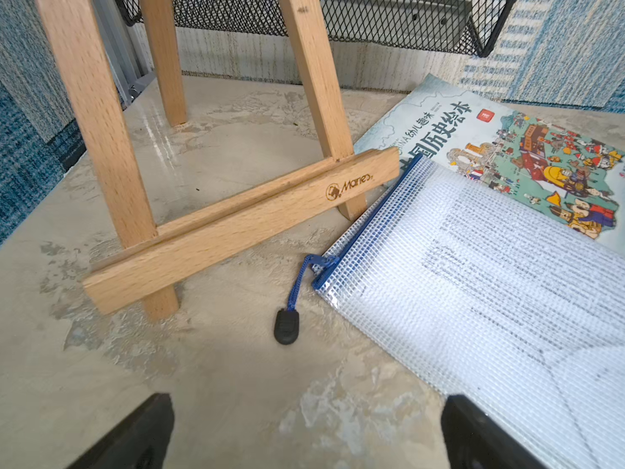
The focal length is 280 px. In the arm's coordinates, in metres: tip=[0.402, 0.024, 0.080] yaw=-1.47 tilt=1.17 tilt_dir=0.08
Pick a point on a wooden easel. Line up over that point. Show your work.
Wooden easel: pixel (167, 250)
Spot straight below the gripper: (308, 438)
Gap right in the image: about -0.068 m
Gap up in the image: about 0.063 m
Image right, in the arm's axes = (cos(yaw), sin(yaw)) = (cos(-1.47), sin(-1.47)) = (0.101, -0.995)
Image up, in the arm's axes = (-sin(yaw), cos(yaw)) = (0.995, 0.101)
Move = gap right * image right + gap up * image up = -0.068 * (0.101, -0.995) + 0.063 * (0.995, 0.101) = (0.056, 0.074) m
New position = tip + move = (0.402, 0.024) + (0.056, 0.074) = (0.458, 0.098) m
Distance to move = sqrt(0.056^2 + 0.074^2) = 0.093 m
Lined up before moving (within 0.02 m)? 0.093 >= 0.02, so no
